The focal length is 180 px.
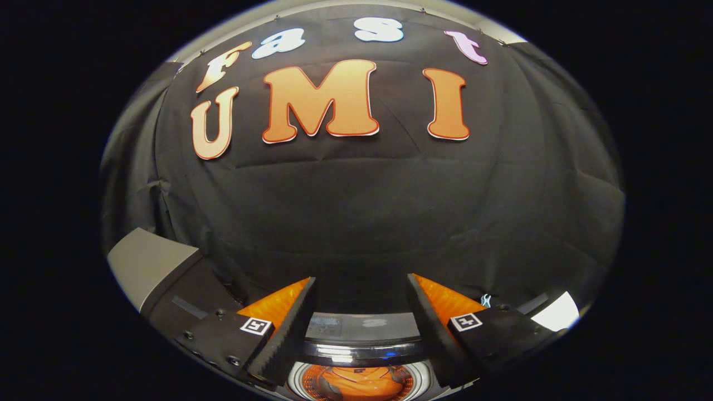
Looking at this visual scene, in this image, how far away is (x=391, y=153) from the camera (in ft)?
1.709

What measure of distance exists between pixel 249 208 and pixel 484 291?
1.380 m

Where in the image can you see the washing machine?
(362, 329)

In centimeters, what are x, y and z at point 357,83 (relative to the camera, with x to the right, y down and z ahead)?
(-1.3, -42.7, 43.6)

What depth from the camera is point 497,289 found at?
80.5 cm

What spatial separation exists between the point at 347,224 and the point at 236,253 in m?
0.585

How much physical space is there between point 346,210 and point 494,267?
896 mm

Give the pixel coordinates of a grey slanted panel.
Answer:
(147, 264)

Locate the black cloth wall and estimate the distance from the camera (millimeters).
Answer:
(362,212), 585 millimeters

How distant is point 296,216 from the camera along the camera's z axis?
591 mm

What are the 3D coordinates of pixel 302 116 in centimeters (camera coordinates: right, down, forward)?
(-18.3, -30.5, 47.1)

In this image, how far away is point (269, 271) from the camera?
692 millimetres

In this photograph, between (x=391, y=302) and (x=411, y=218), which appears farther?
(x=391, y=302)

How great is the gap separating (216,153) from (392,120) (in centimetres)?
66.8

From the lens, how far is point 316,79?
426mm

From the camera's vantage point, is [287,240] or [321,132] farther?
[287,240]

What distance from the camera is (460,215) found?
0.599 m

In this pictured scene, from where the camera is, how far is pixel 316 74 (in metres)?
0.419

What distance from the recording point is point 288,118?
472 mm

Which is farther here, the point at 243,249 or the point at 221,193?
the point at 243,249
